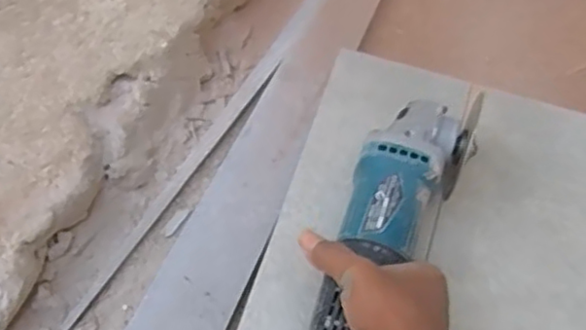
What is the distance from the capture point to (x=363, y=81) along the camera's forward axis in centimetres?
62.6

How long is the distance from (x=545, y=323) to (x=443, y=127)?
175 mm

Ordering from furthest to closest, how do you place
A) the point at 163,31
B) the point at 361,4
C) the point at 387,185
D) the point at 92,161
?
the point at 361,4, the point at 163,31, the point at 92,161, the point at 387,185

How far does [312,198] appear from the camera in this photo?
22.38 inches

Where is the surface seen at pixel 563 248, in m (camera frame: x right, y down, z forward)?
(0.221, 0.071, 0.569)

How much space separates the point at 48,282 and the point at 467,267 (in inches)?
14.66

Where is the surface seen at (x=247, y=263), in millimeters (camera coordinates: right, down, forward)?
(-45, 94, 605)

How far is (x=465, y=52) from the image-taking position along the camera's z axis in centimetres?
75.4

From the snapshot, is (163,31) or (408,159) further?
(163,31)

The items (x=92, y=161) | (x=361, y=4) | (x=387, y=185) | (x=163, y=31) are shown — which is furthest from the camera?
(x=361, y=4)

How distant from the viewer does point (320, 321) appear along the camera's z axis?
448 millimetres

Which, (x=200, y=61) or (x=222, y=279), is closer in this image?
(x=222, y=279)

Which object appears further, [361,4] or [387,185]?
[361,4]

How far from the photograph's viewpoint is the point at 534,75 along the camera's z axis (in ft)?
2.465

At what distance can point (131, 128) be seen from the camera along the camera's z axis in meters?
0.627

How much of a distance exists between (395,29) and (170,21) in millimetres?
259

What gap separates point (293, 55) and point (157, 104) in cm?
16.0

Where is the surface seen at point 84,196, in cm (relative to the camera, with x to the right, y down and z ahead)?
(-19.5, 2.9, 57.4)

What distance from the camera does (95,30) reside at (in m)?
0.649

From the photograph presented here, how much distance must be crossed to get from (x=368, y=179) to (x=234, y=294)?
178 mm

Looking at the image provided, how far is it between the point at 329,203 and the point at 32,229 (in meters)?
0.264

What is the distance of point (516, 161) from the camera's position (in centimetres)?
60.7

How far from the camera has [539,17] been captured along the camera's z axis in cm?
78.2
